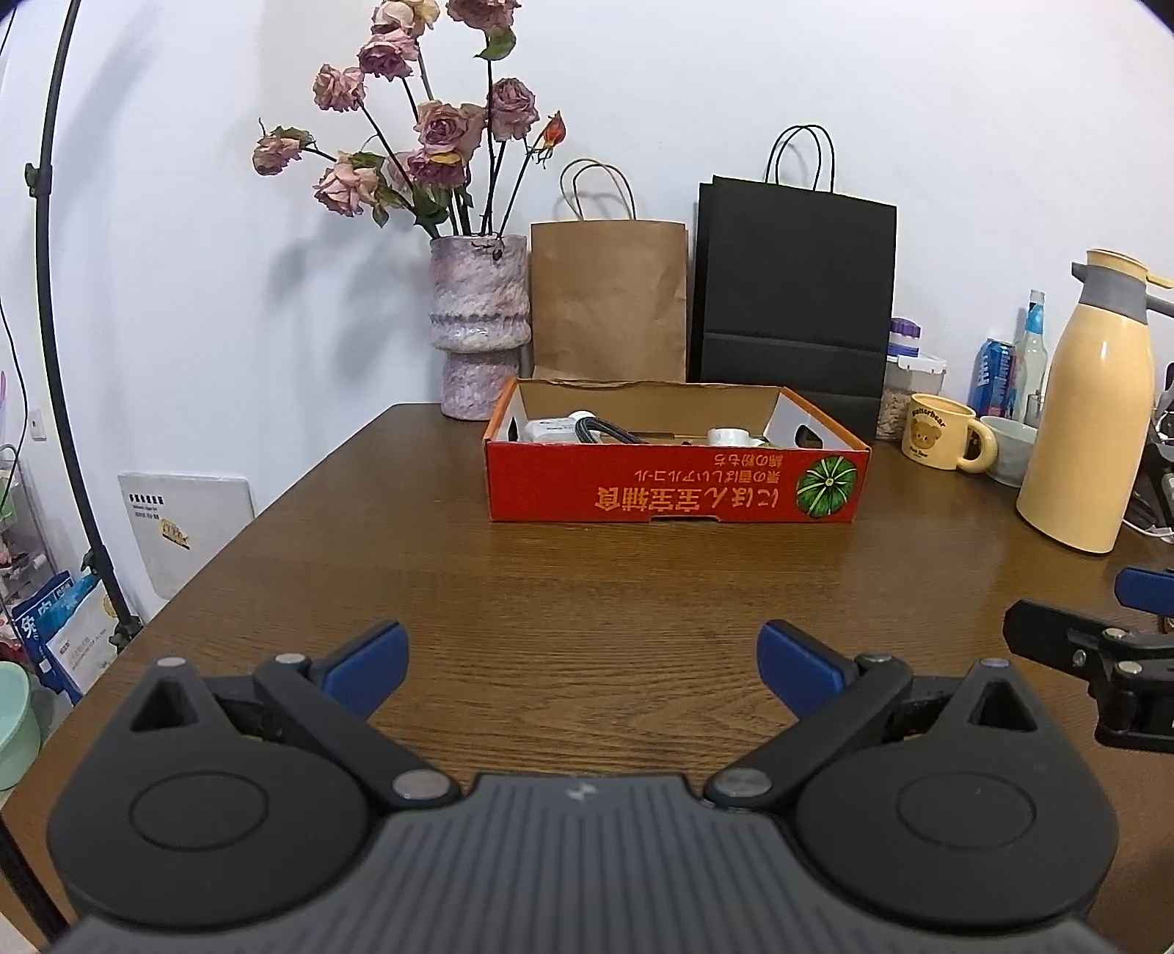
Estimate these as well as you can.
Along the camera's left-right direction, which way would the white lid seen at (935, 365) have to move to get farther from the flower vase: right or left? right
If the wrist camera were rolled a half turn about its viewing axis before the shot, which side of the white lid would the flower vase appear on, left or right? right
